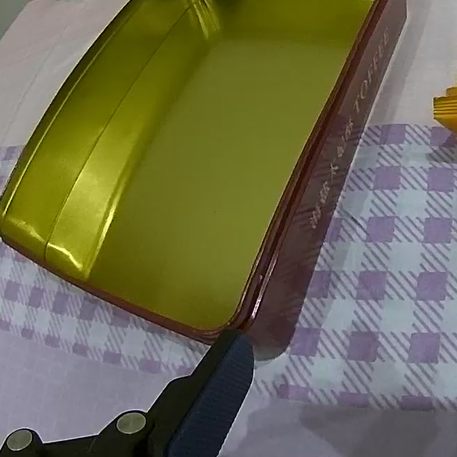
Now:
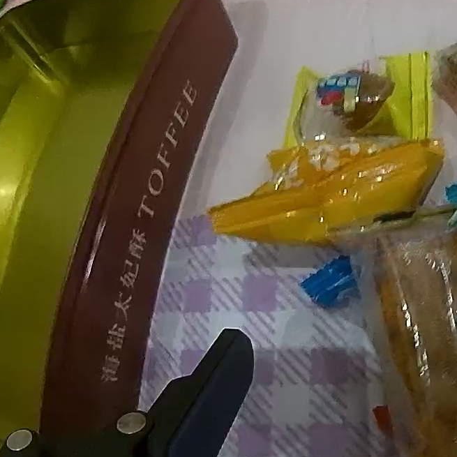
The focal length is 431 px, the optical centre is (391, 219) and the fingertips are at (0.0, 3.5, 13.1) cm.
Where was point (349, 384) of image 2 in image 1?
out of view
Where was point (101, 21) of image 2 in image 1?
out of view
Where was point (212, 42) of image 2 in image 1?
[399, 8]
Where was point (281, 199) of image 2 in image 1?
out of view
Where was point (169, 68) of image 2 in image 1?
[381, 15]
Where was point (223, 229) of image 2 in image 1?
[439, 117]
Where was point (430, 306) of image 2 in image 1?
out of view
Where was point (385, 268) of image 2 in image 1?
out of view
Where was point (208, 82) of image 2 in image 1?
[393, 36]
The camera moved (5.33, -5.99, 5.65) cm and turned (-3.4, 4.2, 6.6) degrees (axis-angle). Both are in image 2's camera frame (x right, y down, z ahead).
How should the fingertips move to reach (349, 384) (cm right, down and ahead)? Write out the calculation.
In image 1: out of view, so can't triangulate
Estimated depth ≈ 13.6 cm
Right of the camera ≈ -1.4 cm
Down from the camera ≈ 5.5 cm
From the fingertips = (right, down, depth) - fingertips = (-1.4, 5.5, 13.6) - (0.0, 3.5, 13.1) = (-1.4, 2.0, 0.5) cm
Between the fingers? no
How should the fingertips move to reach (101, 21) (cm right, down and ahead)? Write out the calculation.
In image 1: out of view, so can't triangulate
Estimated depth ≈ 18.0 cm
Right of the camera ≈ -16.1 cm
Down from the camera ≈ -11.0 cm
From the fingertips = (right, down, depth) - fingertips = (-16.1, -11.0, 18.0) - (0.0, 3.5, 13.1) = (-16.1, -14.5, 4.9) cm
Between the fingers? no
